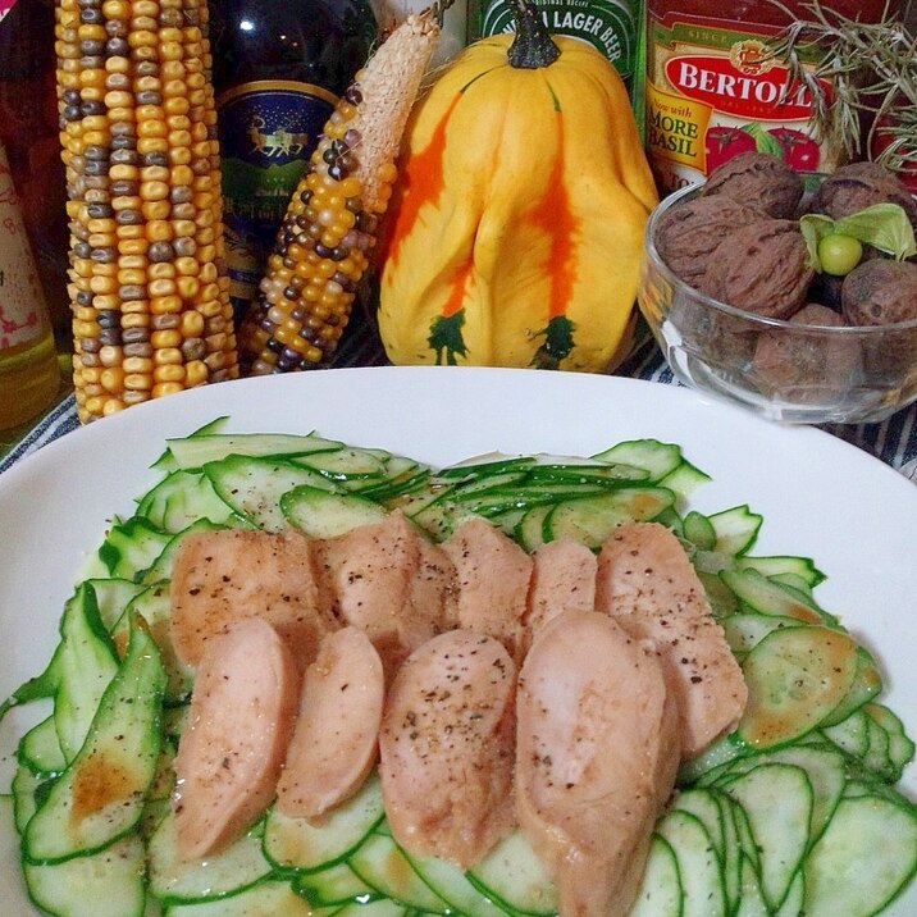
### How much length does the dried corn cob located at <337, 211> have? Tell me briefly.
I'd guess 5.3 inches.

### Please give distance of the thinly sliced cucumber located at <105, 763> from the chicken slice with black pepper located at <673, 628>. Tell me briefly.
The distance is about 6.0 inches.

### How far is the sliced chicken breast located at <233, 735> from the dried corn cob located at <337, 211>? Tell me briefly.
Just about 8.0 inches.

